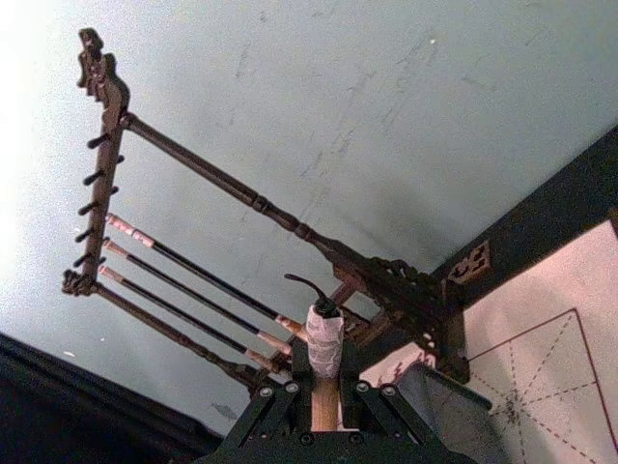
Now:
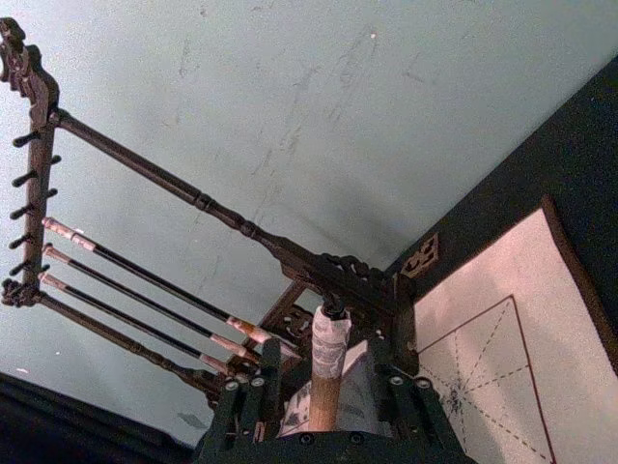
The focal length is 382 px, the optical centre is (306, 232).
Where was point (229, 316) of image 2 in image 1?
[277, 315]
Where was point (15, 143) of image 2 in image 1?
[90, 145]
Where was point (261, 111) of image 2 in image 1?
[314, 114]
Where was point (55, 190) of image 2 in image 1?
[117, 188]
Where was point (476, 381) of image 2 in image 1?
[535, 393]
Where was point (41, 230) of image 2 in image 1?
[102, 225]
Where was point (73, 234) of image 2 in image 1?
[134, 230]
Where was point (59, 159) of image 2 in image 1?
[123, 158]
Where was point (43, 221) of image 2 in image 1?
[107, 218]
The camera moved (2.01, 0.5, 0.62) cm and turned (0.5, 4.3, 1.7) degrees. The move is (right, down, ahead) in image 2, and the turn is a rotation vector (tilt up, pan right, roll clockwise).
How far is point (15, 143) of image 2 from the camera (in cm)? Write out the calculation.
In image 1: (90, 145)
Lens distortion: small
With the camera's turn undone = (90, 145) rotated by (-0.5, -4.3, -1.7) degrees = (48, 152)
Shift in x = 48 - 15 = 33 px
Pixels from centre = 48 - 306 = -258 px
Depth = (focal length * move right - pixels from centre * move ahead) / shift = (382 * 2.01 - (-258) * 0.62) / 33 = (767.82 - (-159.96)) / 33 = 927.78 / 33 = 28.1 cm
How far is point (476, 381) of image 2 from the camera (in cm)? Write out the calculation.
In image 1: (535, 393)
Lens distortion: small
With the camera's turn undone = (535, 393) rotated by (-0.5, -4.3, -1.7) degrees = (503, 384)
Shift in x = 503 - 476 = 27 px
Pixels from centre = 503 - 306 = 197 px
Depth = (focal length * move right - pixels from centre * move ahead) / shift = (382 * 2.01 - 197 * 0.62) / 27 = (767.82 - 122.14) / 27 = 645.68 / 27 = 23.9 cm
